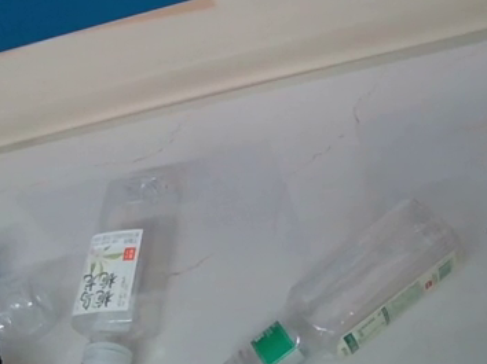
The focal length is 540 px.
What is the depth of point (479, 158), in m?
0.52
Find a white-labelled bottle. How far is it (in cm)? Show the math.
Pixel: (368, 282)
Endpoints: (311, 270), (368, 340)
Size in the image = √((368 - 311)² + (340 - 270)²) = 90 px
Actual size ≈ 6.8 cm
Depth = focal length × actual size / size in the image = 540 × 6.8 / 90 = 40.8 cm
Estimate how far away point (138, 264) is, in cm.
48.5
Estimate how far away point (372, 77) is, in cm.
63.0
